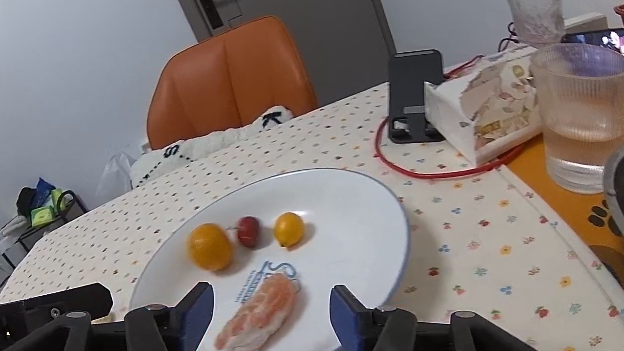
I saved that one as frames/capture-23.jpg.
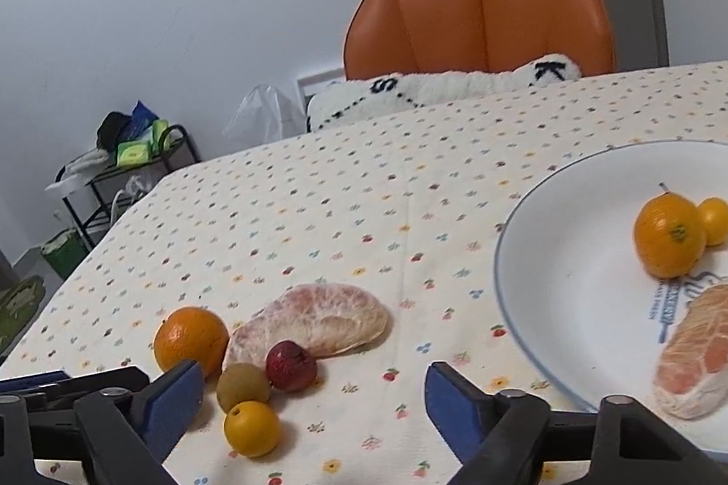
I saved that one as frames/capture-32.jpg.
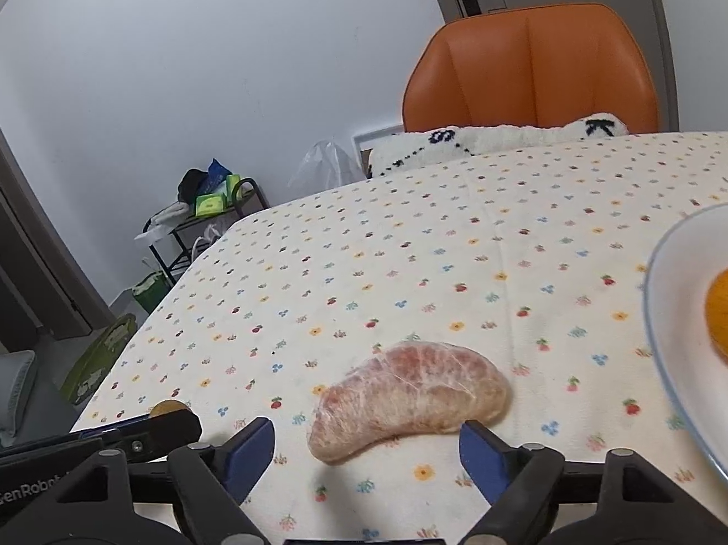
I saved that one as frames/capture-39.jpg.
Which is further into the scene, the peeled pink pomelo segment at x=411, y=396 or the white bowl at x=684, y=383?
Farther: the peeled pink pomelo segment
